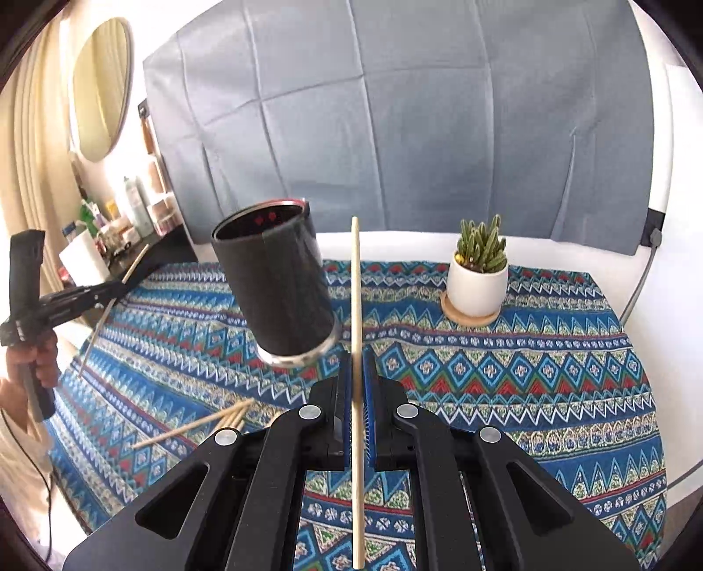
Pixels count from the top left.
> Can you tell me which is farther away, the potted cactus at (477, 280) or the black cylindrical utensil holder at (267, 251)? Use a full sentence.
Between the potted cactus at (477, 280) and the black cylindrical utensil holder at (267, 251), the one lying at greater depth is the potted cactus.
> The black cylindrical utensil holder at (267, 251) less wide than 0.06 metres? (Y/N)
N
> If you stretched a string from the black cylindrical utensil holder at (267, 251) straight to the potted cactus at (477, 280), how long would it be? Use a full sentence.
The 3D distance between the black cylindrical utensil holder at (267, 251) and the potted cactus at (477, 280) comes to 21.9 centimetres.
